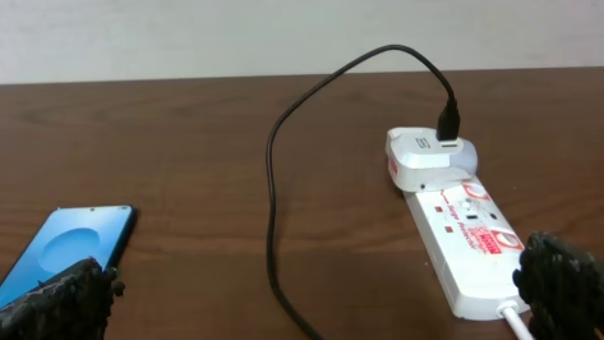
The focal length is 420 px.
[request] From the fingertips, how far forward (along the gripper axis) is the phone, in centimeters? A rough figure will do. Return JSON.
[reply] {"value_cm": 19}
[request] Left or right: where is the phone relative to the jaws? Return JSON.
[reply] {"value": "left"}
